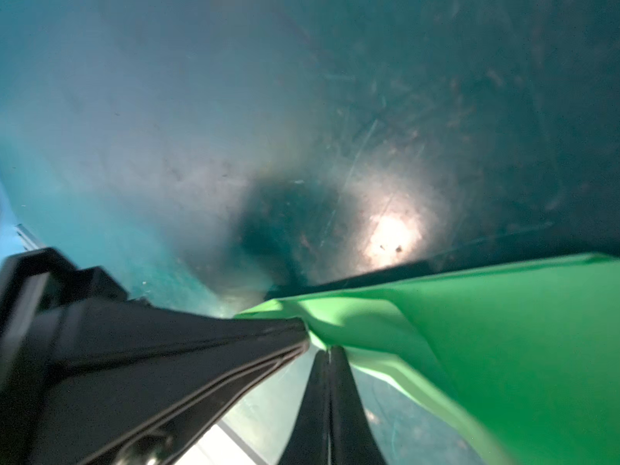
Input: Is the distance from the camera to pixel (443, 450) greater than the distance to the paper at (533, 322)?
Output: Yes
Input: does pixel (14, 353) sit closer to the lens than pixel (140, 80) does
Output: Yes
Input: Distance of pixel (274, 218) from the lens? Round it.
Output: 11 centimetres
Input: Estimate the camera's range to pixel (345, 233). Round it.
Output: 9 centimetres
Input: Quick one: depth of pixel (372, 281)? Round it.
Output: 9 centimetres
